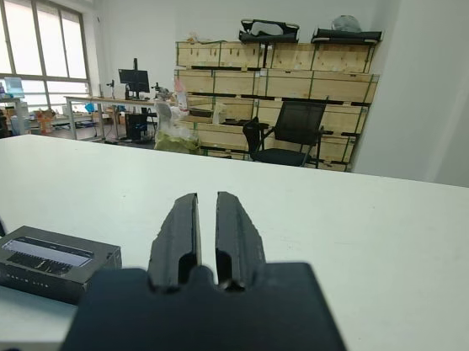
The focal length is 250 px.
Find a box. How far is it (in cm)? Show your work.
Pixel: (48, 263)
Endpoints: (39, 295), (53, 232)
Apparent size = √((53 − 39)² + (295 − 232)²) = 65 px
Real size ≈ 6.1 cm
Distance from the camera = focal length × real size ÷ apparent size = 250 × 6.1 ÷ 65 = 23.5 cm
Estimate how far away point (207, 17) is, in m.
3.04
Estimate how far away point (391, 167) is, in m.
2.24
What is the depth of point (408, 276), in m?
0.27
